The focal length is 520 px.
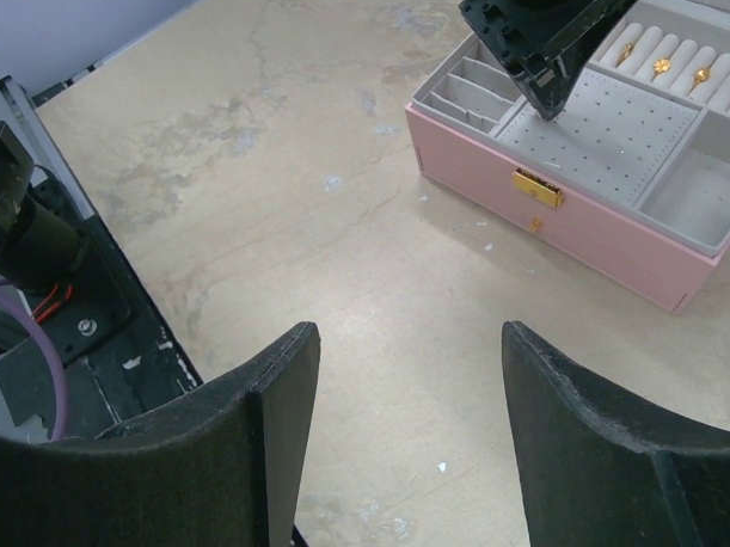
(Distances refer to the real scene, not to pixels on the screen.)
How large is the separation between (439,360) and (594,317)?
0.11 meters

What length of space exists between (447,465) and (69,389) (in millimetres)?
294

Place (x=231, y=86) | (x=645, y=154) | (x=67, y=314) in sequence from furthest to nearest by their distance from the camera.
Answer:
(x=231, y=86) → (x=67, y=314) → (x=645, y=154)

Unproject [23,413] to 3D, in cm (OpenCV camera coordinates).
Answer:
(-25.9, 10.7, 41.8)

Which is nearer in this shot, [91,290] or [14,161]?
[14,161]

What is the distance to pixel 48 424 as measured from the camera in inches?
16.08

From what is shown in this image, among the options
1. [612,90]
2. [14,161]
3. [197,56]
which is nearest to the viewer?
[612,90]

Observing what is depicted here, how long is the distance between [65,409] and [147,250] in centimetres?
14.7

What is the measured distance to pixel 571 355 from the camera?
1.119ft

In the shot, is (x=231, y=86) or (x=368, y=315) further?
(x=231, y=86)

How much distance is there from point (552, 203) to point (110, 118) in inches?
18.58

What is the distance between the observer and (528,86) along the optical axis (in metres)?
0.28

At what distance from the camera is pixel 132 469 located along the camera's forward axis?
0.174ft

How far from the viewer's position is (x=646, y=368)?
12.78 inches

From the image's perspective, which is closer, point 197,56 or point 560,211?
point 560,211

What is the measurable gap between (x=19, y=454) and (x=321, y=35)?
0.57 m

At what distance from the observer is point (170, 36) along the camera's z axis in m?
0.61

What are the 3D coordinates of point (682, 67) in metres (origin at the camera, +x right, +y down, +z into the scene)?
(0.224, -0.146, 0.344)

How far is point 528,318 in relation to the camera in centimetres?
36.1

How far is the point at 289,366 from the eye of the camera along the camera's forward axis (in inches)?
4.44

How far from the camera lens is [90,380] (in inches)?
16.51

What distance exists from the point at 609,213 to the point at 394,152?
21.1 cm

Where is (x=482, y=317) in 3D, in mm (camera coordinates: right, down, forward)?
(85, 32, 370)
